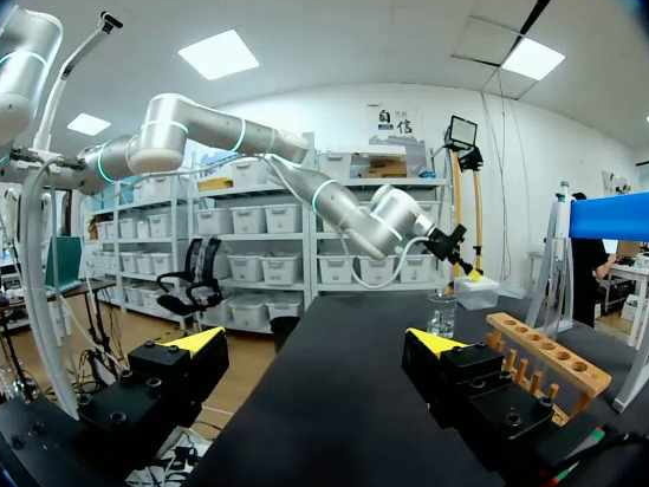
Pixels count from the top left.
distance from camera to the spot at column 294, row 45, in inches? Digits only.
67.3
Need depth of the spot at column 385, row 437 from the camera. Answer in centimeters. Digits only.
19.8
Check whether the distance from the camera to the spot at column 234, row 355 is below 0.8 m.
no
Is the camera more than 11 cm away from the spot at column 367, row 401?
yes
